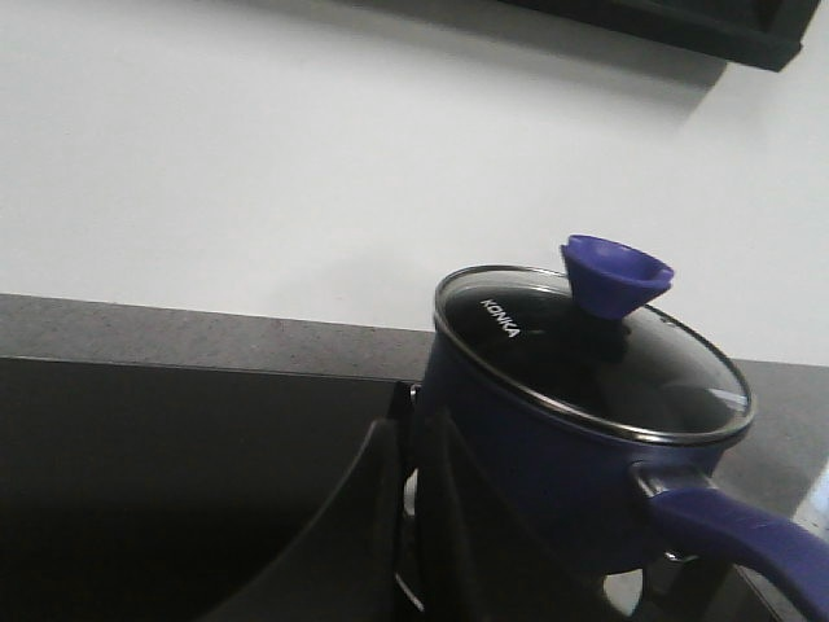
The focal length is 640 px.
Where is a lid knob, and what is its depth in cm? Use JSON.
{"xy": [614, 277], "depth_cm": 29.3}
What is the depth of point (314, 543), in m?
0.076
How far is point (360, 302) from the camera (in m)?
0.607
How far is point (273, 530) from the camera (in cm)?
37.2
